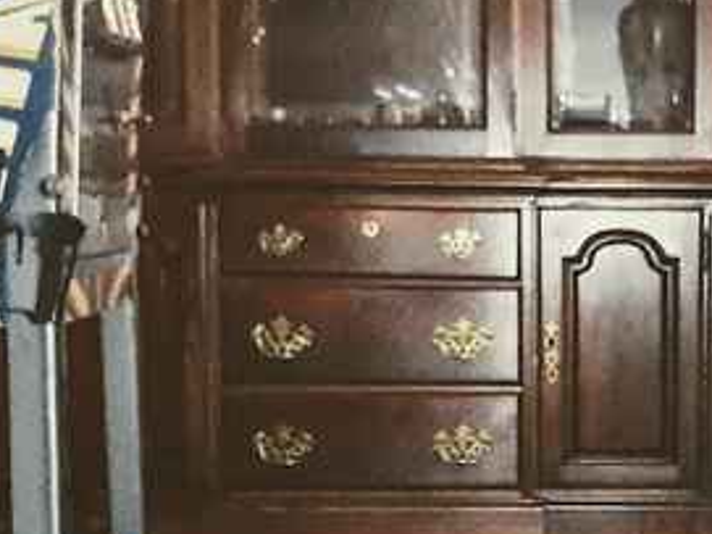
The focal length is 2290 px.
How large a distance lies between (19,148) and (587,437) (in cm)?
184

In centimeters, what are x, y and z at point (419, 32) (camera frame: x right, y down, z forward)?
(11, -41, 398)

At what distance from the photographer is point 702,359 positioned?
3.80 meters

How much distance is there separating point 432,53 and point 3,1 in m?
1.94

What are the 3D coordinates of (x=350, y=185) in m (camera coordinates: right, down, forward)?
(-0.01, -0.13, 3.75)

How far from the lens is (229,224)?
3.79 m

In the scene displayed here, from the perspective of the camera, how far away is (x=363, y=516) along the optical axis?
380cm

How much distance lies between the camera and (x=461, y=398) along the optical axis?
381cm

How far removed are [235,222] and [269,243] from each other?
0.22ft

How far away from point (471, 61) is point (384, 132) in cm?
20

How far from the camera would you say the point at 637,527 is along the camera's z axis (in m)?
3.80

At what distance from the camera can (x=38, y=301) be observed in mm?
2134

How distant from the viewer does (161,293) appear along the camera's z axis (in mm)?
3813

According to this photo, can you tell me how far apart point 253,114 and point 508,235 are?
0.50 meters

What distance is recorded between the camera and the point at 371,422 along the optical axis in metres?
3.81

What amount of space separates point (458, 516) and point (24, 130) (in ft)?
5.87

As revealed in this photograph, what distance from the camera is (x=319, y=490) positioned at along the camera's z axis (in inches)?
150

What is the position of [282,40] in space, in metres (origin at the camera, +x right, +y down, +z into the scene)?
(-0.13, -0.39, 3.98)
